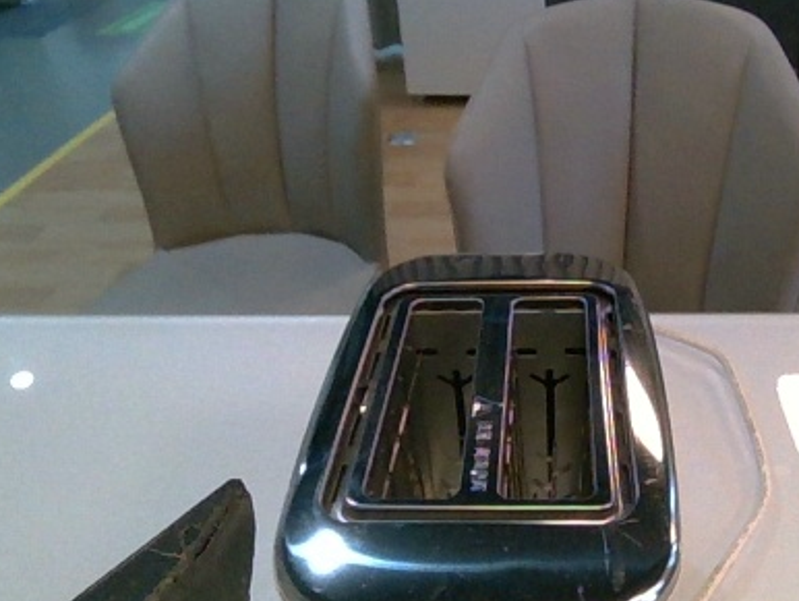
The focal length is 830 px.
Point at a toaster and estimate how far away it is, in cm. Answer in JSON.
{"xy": [479, 539], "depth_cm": 29.4}
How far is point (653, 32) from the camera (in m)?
1.06
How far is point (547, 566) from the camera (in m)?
0.28
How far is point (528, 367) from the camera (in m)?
0.45
